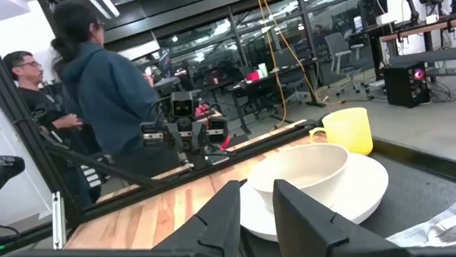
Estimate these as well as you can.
By my estimate, the spoon at pixel (452, 231) is 0.30m from the camera.
To grasp the spoon at pixel (452, 231), the jaws have to slide right.
Viewed through the wrist-mounted camera, the spoon at pixel (452, 231) is displaced vertically from the gripper's boresight by 0.14m down.
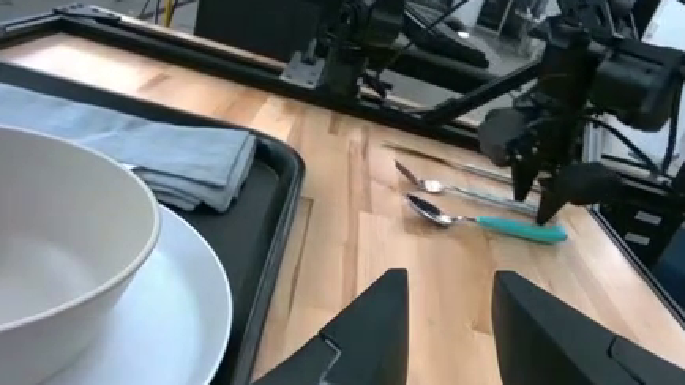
By my estimate, the bowl at pixel (27, 215) is 0.29m from the camera.
To grasp the bowl at pixel (27, 215), the jaws have to slide left.
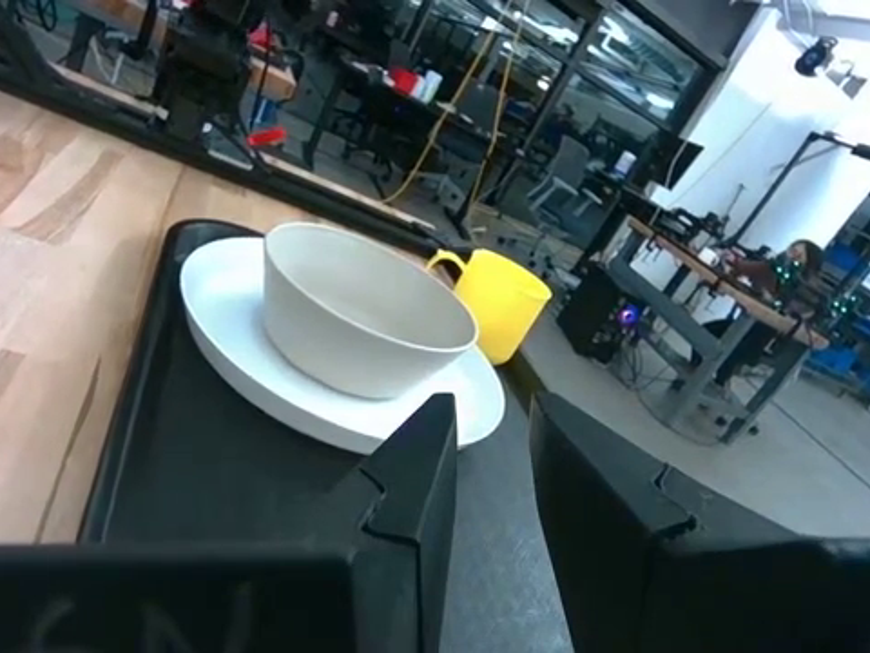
By my estimate, the bowl at pixel (386, 316) is 0.50m from the camera.
To grasp the bowl at pixel (386, 316), the jaws have to slide left.
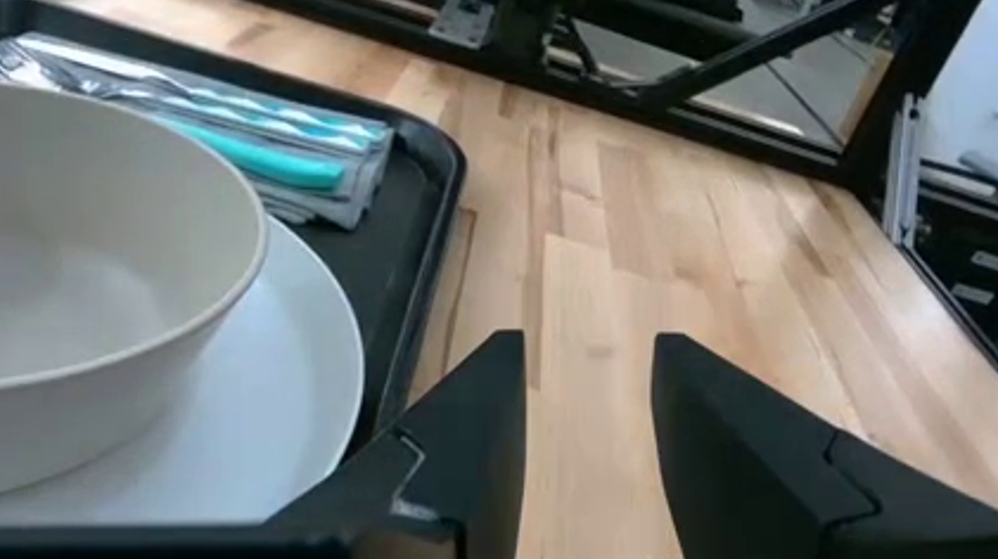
By my estimate, the bowl at pixel (10, 242) is 0.30m from the camera.
To grasp the bowl at pixel (10, 242), the jaws have to slide left.
